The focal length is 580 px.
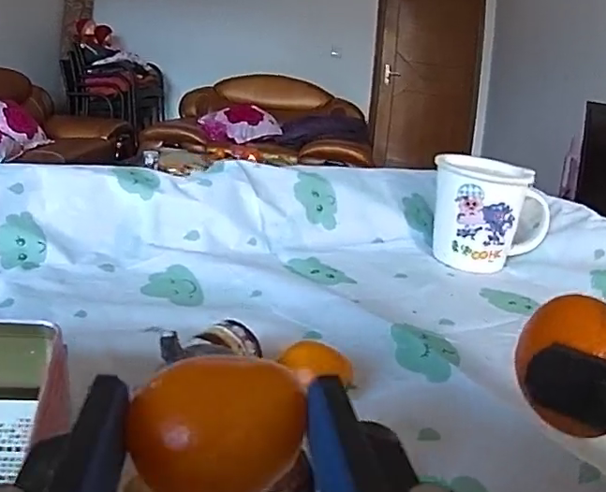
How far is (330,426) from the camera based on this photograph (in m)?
0.102

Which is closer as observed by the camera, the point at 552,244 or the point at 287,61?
the point at 552,244

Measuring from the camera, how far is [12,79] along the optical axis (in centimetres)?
330.0

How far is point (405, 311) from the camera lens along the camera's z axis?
1.361ft

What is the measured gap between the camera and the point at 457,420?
0.283 m

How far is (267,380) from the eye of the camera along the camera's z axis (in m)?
0.118

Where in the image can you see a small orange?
[317,364]

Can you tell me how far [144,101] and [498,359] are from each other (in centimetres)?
420.9

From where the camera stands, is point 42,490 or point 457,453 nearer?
point 42,490

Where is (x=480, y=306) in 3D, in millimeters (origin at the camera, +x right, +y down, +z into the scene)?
(143, 48, 443)

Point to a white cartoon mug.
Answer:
(481, 212)

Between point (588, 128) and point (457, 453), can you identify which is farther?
point (588, 128)

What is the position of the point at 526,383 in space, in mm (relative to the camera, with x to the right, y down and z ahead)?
(66, 39, 154)

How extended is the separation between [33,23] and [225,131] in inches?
72.40

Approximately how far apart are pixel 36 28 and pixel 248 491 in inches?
181.10

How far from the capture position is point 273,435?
4.42 inches

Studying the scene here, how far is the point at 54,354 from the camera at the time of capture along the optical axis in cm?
21.1

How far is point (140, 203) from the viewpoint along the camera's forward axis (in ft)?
1.581

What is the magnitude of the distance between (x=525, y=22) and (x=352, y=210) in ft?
12.086
